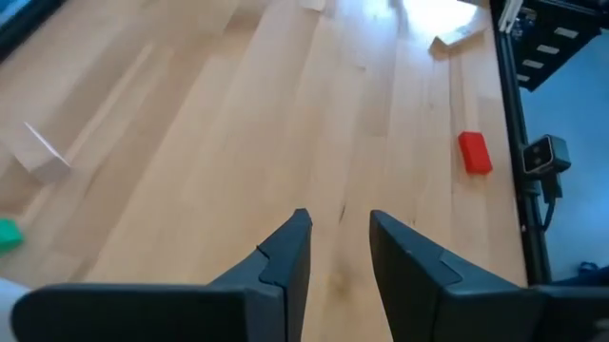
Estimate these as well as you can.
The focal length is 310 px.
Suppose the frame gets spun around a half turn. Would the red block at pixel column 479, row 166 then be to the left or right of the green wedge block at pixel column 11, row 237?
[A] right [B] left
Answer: [B] left
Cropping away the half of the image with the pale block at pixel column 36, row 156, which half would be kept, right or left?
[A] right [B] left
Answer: [A] right
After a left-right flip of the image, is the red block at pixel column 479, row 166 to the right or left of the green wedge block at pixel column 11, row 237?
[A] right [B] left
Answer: [B] left
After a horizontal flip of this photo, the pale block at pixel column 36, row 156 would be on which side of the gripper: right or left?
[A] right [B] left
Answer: [A] right
